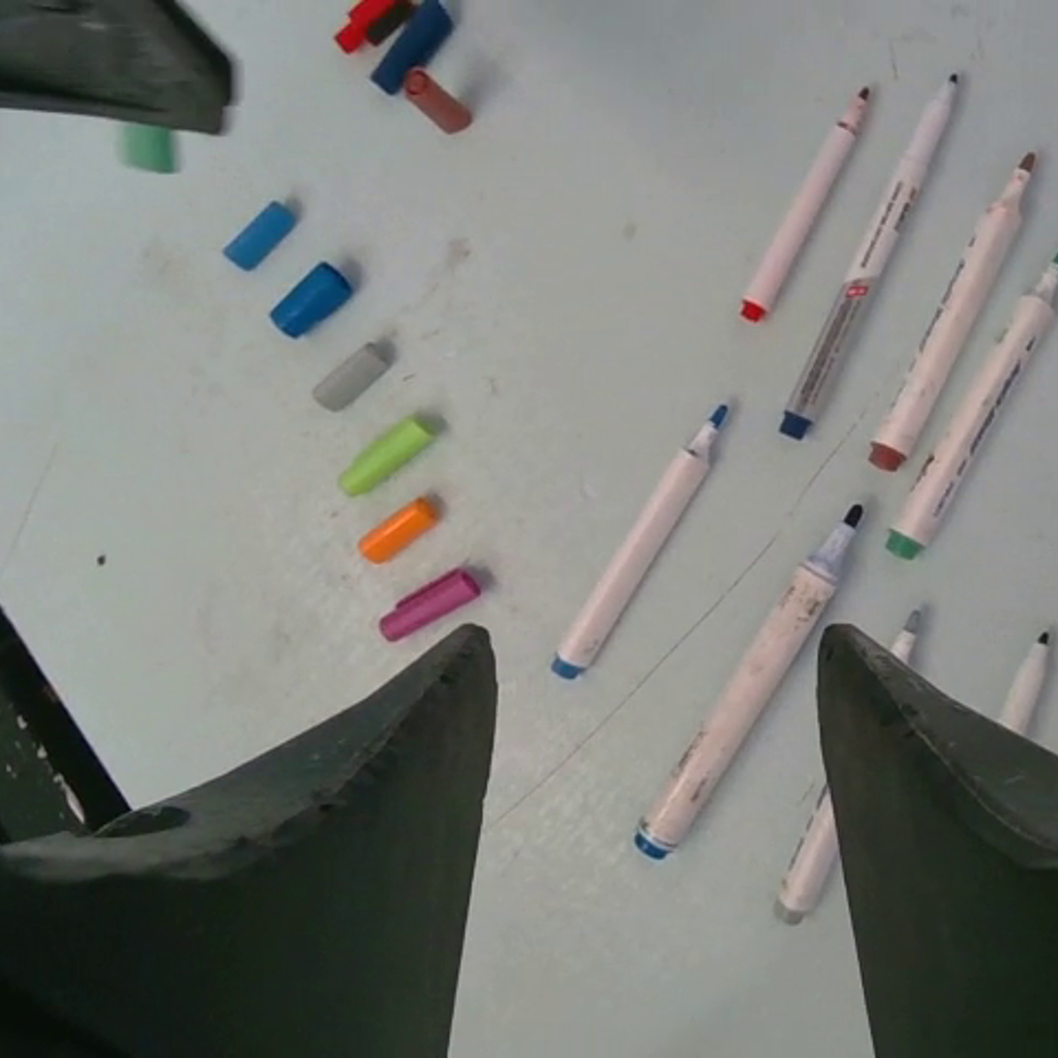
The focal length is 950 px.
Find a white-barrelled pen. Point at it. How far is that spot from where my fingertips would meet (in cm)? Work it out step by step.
Where the fingertips would meet: at (653, 644), depth ~ 14.9 cm
White-barrelled pen: at (783, 633), depth ~ 31.5 cm
Forward = object depth - fingertip depth = 31.5 - 14.9 = 16.6 cm
Right of the fingertips ~ 4.2 cm
Down from the fingertips ~ 1.6 cm
Distance = sqrt(forward**2 + right**2 + down**2) = sqrt(16.6**2 + 4.2**2 + 1.6**2) = 17.2 cm
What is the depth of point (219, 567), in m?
0.396
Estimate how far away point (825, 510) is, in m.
0.324
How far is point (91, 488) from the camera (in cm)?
41.8
